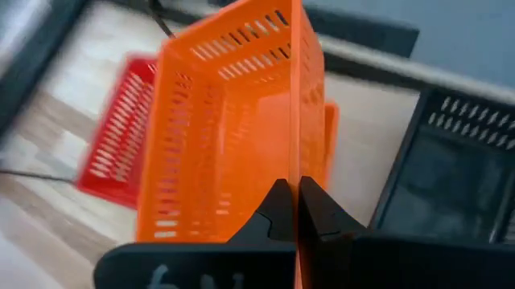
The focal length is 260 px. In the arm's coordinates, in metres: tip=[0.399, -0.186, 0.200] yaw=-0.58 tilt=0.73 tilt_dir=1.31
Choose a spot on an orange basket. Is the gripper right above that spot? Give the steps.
Orange basket: at (236, 132)
Going straight down, the gripper lands at: (318, 218)
Offset right in the picture: about -0.049 m
Offset up in the picture: about 0.056 m
Picture right, in the arm's axes = (cos(yaw), sin(yaw)) = (cos(-0.58), sin(-0.58)) = (0.836, -0.548)
Picture up, in the arm's axes = (-sin(yaw), cos(yaw)) = (0.548, 0.836)
Move = offset right * picture right + offset up * picture up = -0.049 * (0.836, -0.548) + 0.056 * (0.548, 0.836) = (-0.010, 0.074) m
Goal = tip + move = (0.399, -0.186) + (-0.010, 0.074) = (0.389, -0.112) m
Distance to move = sqrt((-0.010)^2 + 0.074^2) = 0.075 m
Lined up (within 0.02 m)? 0.075 >= 0.02, so no
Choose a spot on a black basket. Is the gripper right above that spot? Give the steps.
Black basket: at (446, 201)
Going straight down, the gripper lands at: (318, 218)
Offset right in the picture: about 0.118 m
Offset up in the picture: about 0.012 m
Picture right, in the arm's axes = (cos(yaw), sin(yaw)) = (cos(-0.58), sin(-0.58)) = (0.836, -0.548)
Picture up, in the arm's axes = (-sin(yaw), cos(yaw)) = (0.548, 0.836)
Move = offset right * picture right + offset up * picture up = 0.118 * (0.836, -0.548) + 0.012 * (0.548, 0.836) = (0.105, -0.055) m
Goal = tip + move = (0.399, -0.186) + (0.105, -0.055) = (0.504, -0.241) m
Distance to move = sqrt(0.105^2 + (-0.055)^2) = 0.119 m
Lined up (within 0.02 m)? 0.119 >= 0.02, so no
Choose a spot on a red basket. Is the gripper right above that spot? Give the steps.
Red basket: at (109, 176)
Going straight down, the gripper lands at: (318, 218)
Offset right in the picture: about -0.210 m
Offset up in the picture: about 0.040 m
Picture right, in the arm's axes = (cos(yaw), sin(yaw)) = (cos(-0.58), sin(-0.58)) = (0.836, -0.548)
Picture up, in the arm's axes = (-sin(yaw), cos(yaw)) = (0.548, 0.836)
Move = offset right * picture right + offset up * picture up = -0.210 * (0.836, -0.548) + 0.040 * (0.548, 0.836) = (-0.154, 0.149) m
Goal = tip + move = (0.399, -0.186) + (-0.154, 0.149) = (0.245, -0.037) m
Distance to move = sqrt((-0.154)^2 + 0.149^2) = 0.214 m
Lined up (within 0.02 m)? 0.214 >= 0.02, so no
